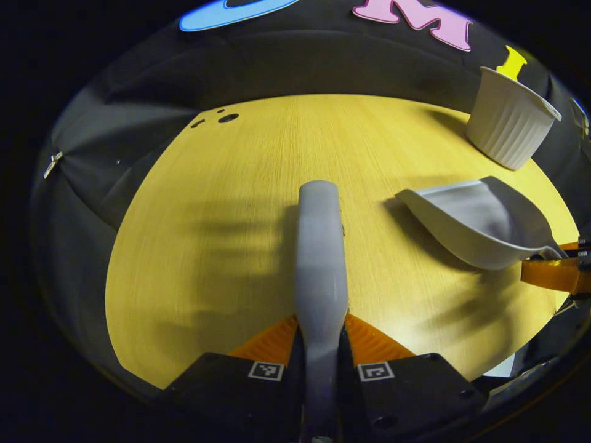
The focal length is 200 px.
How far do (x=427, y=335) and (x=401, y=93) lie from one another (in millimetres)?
668

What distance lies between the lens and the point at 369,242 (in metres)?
0.191

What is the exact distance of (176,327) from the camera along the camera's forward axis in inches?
6.24

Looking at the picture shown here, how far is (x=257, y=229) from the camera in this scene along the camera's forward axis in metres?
0.212

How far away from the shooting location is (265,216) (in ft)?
0.725

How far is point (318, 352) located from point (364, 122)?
16.16 inches

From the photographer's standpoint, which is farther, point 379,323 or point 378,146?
point 378,146

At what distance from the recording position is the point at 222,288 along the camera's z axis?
0.180m

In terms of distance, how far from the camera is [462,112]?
1.327ft

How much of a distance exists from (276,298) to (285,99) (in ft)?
1.793

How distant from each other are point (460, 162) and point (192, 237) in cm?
44.2

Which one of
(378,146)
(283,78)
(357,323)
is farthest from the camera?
(283,78)

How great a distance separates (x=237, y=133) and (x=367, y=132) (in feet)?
0.828

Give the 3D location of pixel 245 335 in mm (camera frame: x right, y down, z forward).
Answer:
(-51, 118, 151)

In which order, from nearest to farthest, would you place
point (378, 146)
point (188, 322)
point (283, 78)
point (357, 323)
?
1. point (357, 323)
2. point (188, 322)
3. point (378, 146)
4. point (283, 78)

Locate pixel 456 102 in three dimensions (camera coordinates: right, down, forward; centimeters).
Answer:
(51.9, -47.4, 37.3)

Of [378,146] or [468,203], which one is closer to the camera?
[468,203]

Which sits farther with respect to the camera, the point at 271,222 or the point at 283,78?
the point at 283,78

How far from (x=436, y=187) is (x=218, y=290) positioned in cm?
28.4

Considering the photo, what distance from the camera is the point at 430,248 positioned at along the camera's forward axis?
0.571 ft

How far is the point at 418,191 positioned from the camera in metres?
0.198

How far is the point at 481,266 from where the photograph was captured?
0.403 ft

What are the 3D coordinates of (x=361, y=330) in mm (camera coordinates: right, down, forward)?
(39, 79, 101)
